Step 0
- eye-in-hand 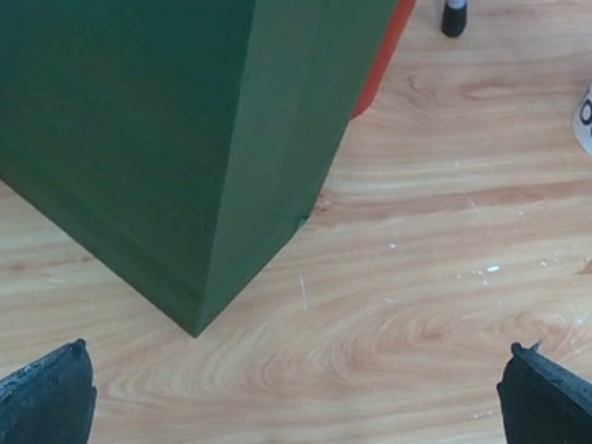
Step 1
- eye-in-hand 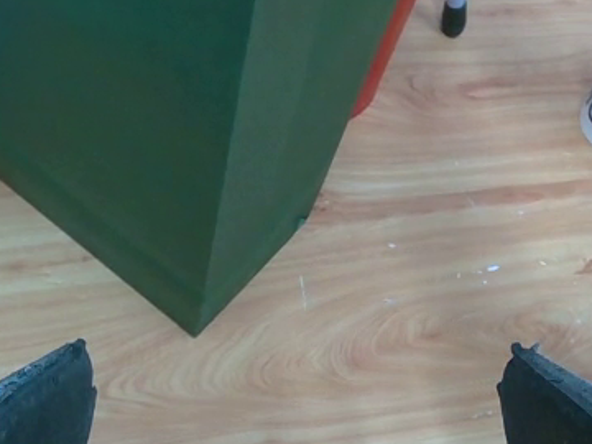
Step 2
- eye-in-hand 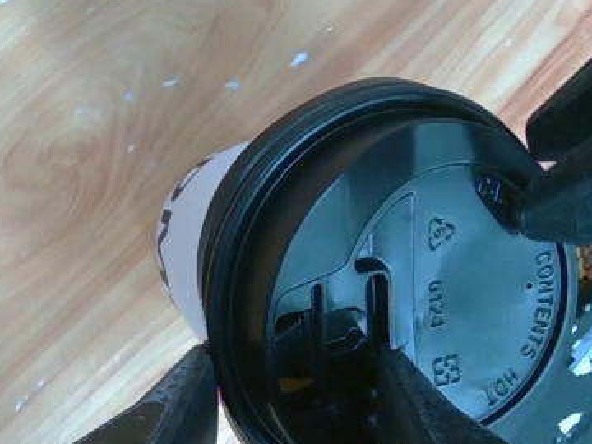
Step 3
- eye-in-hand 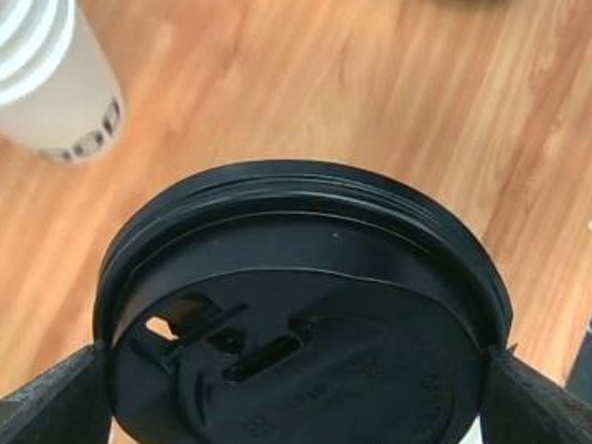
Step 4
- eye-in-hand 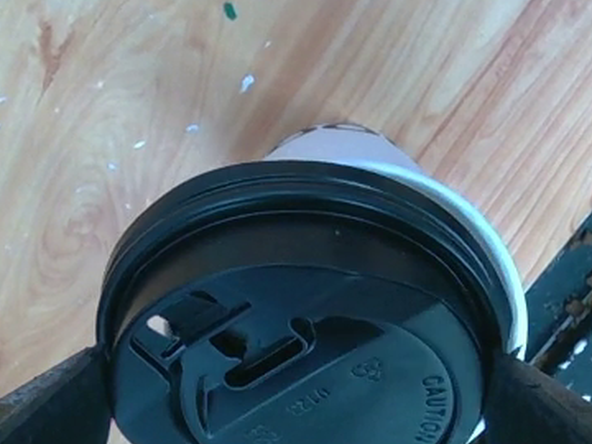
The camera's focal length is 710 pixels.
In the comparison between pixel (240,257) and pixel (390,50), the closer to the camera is pixel (240,257).
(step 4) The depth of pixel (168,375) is 14.0 centimetres.
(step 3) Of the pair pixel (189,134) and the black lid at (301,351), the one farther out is pixel (189,134).
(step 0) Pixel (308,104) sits 29.3 centimetres from the camera.
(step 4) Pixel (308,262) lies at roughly 12.4 centimetres from the camera.
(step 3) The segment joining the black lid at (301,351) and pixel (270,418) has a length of 2.0 centimetres.
